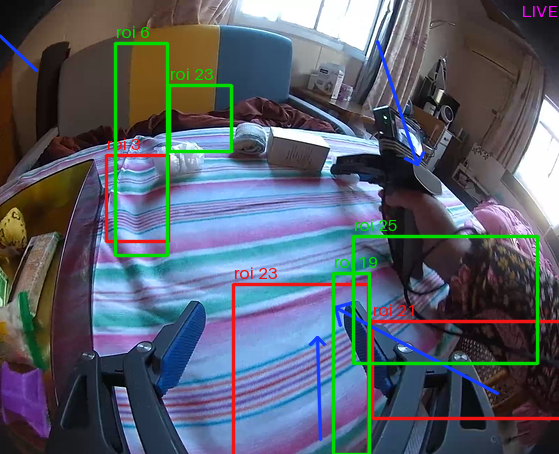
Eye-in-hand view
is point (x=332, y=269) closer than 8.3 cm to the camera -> nope
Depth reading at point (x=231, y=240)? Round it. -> approx. 20 cm
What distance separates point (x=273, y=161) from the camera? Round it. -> approx. 33 cm
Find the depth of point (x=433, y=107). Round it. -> approx. 143 cm
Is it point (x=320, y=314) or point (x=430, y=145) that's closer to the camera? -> point (x=320, y=314)
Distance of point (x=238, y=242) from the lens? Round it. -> approx. 20 cm
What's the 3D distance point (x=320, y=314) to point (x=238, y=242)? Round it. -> approx. 10 cm
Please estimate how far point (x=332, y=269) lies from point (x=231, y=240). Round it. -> approx. 10 cm
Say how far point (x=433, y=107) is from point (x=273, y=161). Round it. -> approx. 239 cm
